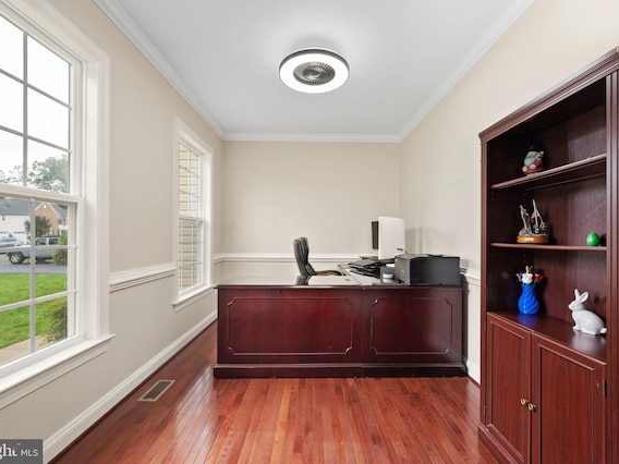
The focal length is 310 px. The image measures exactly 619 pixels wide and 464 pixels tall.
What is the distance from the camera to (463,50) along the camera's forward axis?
2.59 m

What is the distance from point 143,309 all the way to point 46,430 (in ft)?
3.40

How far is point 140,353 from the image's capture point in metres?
2.56

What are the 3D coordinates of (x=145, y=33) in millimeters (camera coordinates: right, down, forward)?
(-1279, -1552, 2460)

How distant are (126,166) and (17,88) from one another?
80 centimetres

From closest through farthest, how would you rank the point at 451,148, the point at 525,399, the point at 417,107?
the point at 525,399 < the point at 451,148 < the point at 417,107

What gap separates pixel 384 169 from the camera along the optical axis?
4979mm

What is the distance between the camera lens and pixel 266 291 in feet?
8.85

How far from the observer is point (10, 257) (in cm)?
159

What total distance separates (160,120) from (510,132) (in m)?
2.83

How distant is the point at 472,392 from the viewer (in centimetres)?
243

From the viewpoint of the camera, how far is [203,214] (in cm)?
434

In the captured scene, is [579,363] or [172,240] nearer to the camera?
[579,363]

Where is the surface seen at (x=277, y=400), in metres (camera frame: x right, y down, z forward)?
(-0.24, 1.24, 2.31)

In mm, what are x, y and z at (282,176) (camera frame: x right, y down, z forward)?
(-422, -876, 4971)

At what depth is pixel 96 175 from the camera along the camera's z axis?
81.2 inches

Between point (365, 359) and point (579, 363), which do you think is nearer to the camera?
point (579, 363)

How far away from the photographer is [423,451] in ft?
5.76

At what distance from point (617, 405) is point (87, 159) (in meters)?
2.88

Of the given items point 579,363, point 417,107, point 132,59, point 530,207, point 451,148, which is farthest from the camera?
point 417,107

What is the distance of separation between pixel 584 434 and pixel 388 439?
3.36 feet

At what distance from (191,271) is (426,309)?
285 cm
